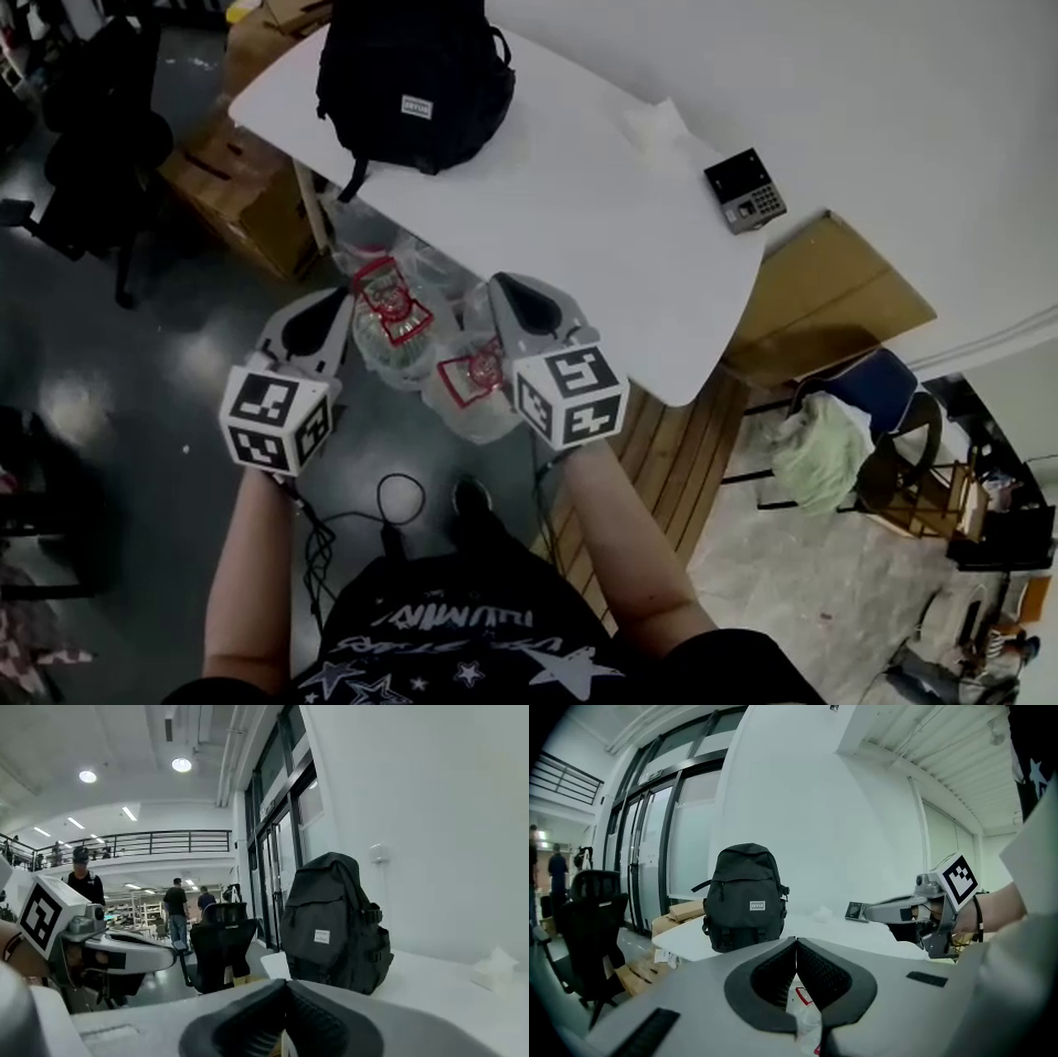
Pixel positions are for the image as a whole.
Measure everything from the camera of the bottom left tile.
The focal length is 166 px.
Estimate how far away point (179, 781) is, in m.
4.386
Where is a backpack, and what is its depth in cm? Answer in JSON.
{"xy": [332, 925], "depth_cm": 38.8}
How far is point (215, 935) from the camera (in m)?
1.118
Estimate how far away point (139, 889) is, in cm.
555.0
